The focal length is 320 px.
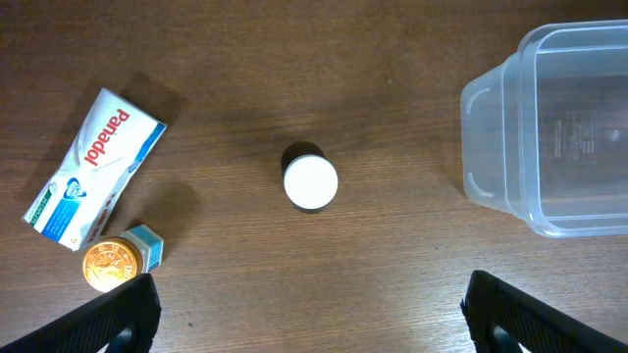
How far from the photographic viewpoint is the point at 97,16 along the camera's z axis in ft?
0.90

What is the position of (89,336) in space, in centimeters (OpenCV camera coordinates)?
(-4.8, 3.4, 6.7)

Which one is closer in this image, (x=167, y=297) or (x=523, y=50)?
(x=523, y=50)

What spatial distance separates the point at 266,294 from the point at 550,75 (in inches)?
13.18

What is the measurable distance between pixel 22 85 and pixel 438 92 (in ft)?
1.20

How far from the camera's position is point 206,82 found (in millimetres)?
280

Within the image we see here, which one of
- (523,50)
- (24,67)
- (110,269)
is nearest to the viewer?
(523,50)

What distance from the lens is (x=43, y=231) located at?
0.24 metres

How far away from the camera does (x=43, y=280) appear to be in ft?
0.90

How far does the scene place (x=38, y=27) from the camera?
27.0 centimetres

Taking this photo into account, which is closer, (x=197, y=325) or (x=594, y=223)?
(x=594, y=223)

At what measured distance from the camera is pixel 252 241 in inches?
11.22

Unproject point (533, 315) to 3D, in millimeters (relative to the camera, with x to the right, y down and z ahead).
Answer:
(47, 30, 68)

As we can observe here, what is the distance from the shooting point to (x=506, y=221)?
11.78 inches

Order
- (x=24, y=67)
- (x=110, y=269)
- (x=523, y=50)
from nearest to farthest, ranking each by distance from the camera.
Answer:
(x=523, y=50) < (x=110, y=269) < (x=24, y=67)

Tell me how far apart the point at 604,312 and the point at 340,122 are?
12.49 inches

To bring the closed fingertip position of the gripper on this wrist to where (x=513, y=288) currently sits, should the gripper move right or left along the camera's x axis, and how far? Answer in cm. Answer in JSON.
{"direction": "right", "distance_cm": 5.1}

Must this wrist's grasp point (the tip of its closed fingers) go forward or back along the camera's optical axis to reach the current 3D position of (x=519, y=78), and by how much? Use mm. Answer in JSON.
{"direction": "forward", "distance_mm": 105}

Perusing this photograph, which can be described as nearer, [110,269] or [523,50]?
[523,50]

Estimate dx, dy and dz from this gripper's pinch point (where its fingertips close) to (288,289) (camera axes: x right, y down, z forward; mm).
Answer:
(-23, 68, 193)

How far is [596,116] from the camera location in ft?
0.99

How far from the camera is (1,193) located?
0.890 ft

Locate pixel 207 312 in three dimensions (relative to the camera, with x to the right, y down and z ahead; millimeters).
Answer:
(-97, 121, 284)

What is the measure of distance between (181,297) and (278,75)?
0.710ft

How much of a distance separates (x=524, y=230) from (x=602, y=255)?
8.4cm

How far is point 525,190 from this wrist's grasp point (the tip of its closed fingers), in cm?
16.9

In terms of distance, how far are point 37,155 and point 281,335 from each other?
0.871ft
